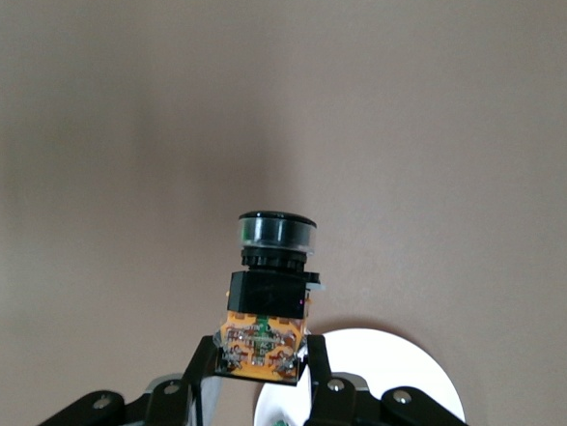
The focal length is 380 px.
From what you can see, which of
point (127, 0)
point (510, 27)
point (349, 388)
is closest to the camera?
point (349, 388)

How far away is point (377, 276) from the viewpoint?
1.112ft

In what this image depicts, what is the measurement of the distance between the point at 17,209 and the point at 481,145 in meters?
0.44

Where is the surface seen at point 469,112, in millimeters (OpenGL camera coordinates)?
(168, 90, -334)

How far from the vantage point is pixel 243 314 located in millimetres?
149

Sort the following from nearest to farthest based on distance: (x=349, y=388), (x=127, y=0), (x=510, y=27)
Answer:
1. (x=349, y=388)
2. (x=510, y=27)
3. (x=127, y=0)

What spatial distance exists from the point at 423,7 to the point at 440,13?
0.054 feet

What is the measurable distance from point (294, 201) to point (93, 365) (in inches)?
9.83

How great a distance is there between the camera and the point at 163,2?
13.91 inches

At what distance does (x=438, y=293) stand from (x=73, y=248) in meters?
0.34

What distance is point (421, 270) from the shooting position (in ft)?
1.10

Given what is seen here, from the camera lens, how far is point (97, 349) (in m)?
0.36

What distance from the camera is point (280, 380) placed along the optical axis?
14.4 cm

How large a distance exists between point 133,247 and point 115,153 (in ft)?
0.30

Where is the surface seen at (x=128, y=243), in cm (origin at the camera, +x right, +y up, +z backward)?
(-14.7, -2.9, -35.5)

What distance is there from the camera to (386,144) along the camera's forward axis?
1.111 ft

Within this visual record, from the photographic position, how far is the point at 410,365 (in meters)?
0.33

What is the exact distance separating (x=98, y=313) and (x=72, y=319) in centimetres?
2.6

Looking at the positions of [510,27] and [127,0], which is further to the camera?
[127,0]

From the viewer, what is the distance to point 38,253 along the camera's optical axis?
36.1 cm

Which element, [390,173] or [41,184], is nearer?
[390,173]

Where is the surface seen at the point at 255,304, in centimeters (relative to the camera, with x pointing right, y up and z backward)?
(-1.1, -3.6, -14.8)
